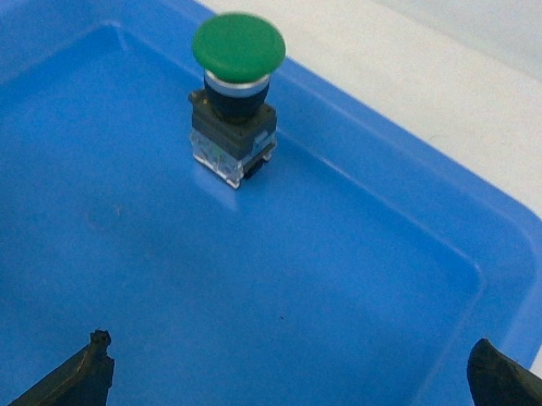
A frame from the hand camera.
- From the end effector's own viewpoint, up or down to point at the green-capped button at (240, 44)?
- Up.
- Which way should I jog the tool to line it up with the tray at (538, 260), left or right?
- Right.
- The green-capped button at (240, 44), left of the hand or right of it?
- Left.
- Can you tell how far the green-capped button at (240, 44) is from the camera (centimeters)? No need to be exact.
- 17 cm.
